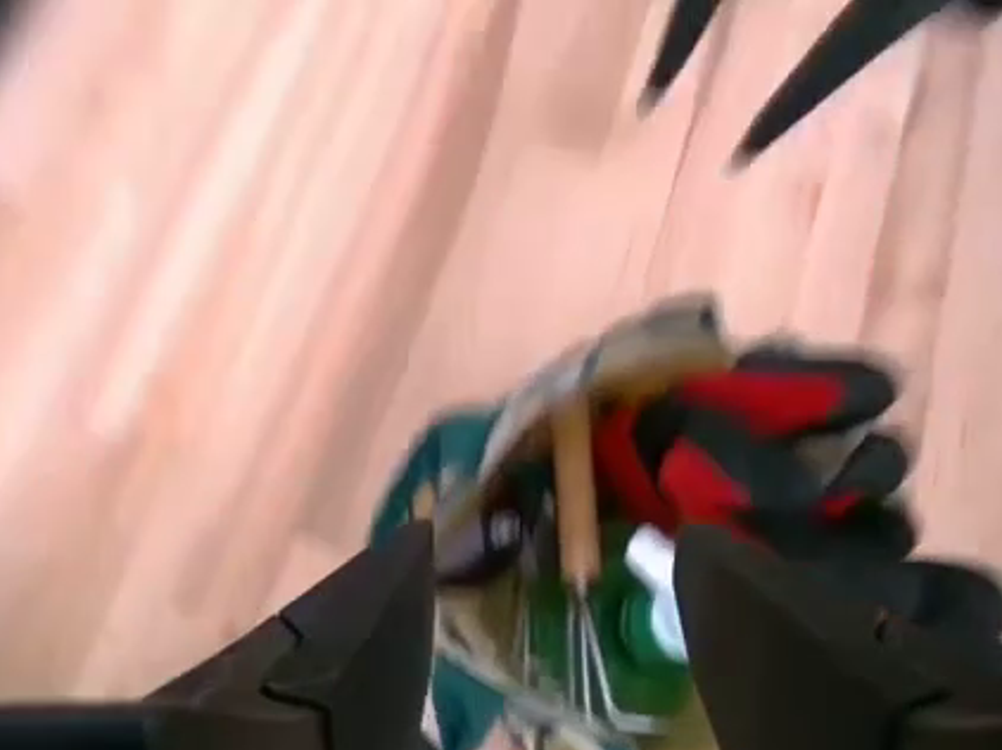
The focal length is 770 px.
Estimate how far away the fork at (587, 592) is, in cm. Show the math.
Physical size ≈ 10.1 cm
Edges: (553, 437), (619, 731)
Size in the image = √((619 - 553)² + (731 - 437)²) = 301 px
Depth = focal length × physical size / size in the image = 770 × 10.1 / 301 = 25.8 cm
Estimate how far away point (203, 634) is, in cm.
36.0
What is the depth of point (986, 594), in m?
0.207
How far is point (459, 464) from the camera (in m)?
0.269
